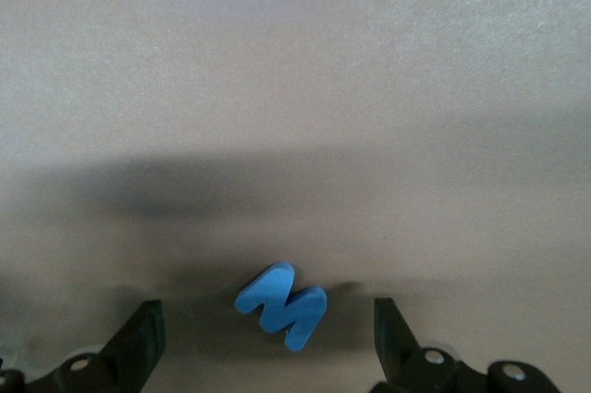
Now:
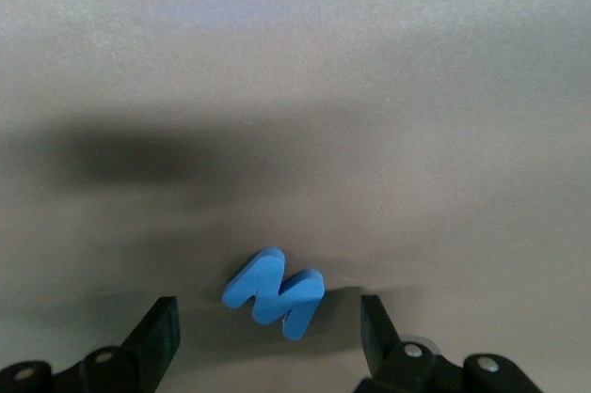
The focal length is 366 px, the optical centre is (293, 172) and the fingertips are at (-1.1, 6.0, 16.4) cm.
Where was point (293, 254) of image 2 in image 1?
[301, 271]
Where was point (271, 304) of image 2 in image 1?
[277, 314]
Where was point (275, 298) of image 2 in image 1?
[281, 308]
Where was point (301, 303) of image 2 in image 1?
[305, 315]
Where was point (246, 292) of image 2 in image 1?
[255, 301]
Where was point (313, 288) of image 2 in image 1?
[317, 302]
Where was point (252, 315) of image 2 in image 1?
[259, 322]
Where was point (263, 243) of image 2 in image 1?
[276, 257]
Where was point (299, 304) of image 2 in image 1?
[303, 316]
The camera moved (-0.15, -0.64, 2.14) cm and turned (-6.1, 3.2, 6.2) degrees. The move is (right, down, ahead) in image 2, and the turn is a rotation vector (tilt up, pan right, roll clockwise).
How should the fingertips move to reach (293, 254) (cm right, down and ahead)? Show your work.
Match in image 1: (301, 271)
Lens distortion: small
With the camera's turn undone = (301, 271) rotated by (6.1, -3.2, -6.2) degrees = (289, 230)
Disparity in y = 230 - 254 = -24 px
Pixels from centre = 230 - 172 = 58 px
Depth = (focal length * move down - pixels from centre * move ahead) / disparity = (366 * (-0.64) - 58 * 2.14) / (-24) = (-234.24 - 124.12) / (-24) = -358.36 / (-24) = 14.9 cm
Right of the camera = (x - centre x) * depth / focal length = (293 - 293) * 14.9 / 366 = 0.0 cm
Down from the camera = (y - centre y) * depth / focal length = (254 - 172) * 14.9 / 366 = 3.3 cm
From the fingertips = (right, down, depth) - fingertips = (0.0, 3.3, 14.9) - (-1.1, 6.0, 16.4) = (1.1, -2.7, -1.5) cm
Is that point where the fingertips would close? no
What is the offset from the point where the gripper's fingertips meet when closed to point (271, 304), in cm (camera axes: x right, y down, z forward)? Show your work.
Match in image 1: (277, 314)
Lens distortion: small
With the camera's turn undone = (277, 314) rotated by (6.1, -3.2, -6.2) degrees = (270, 273)
Disparity in y = 273 - 304 = -31 px
Pixels from centre = 273 - 172 = 101 px
Depth = (focal length * move down - pixels from centre * move ahead) / disparity = (366 * (-0.64) - 101 * 2.14) / (-31) = (-234.24 - 216.14) / (-31) = -450.38 / (-31) = 14.5 cm
Right of the camera = (x - centre x) * depth / focal length = (271 - 293) * 14.5 / 366 = -0.9 cm
Down from the camera = (y - centre y) * depth / focal length = (304 - 172) * 14.5 / 366 = 5.2 cm
From the fingertips = (right, down, depth) - fingertips = (-0.9, 5.2, 14.5) - (-1.1, 6.0, 16.4) = (0.2, -0.8, -1.9) cm
Is that point where the fingertips would close? yes
